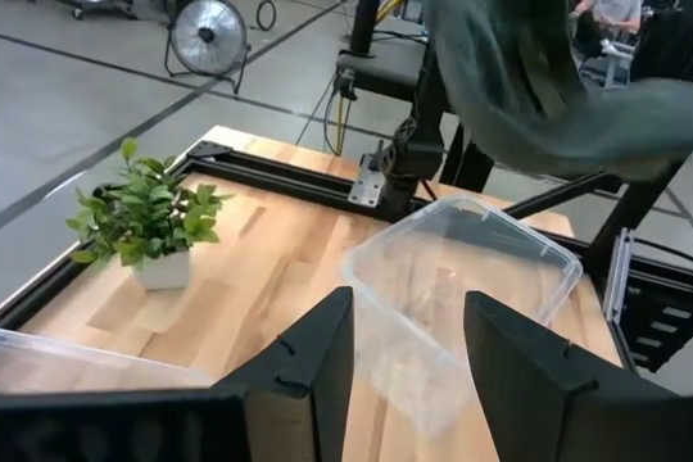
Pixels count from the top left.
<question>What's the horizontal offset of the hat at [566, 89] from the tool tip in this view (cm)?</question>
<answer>6.8 centimetres to the right</answer>
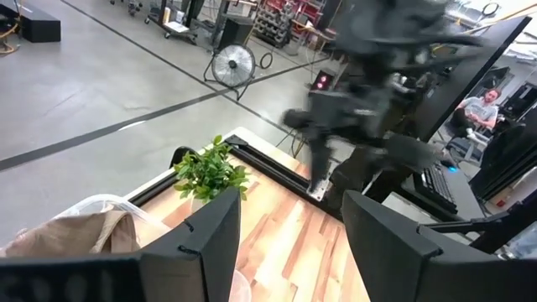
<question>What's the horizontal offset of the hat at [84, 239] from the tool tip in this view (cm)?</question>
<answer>24.1 centimetres to the left</answer>
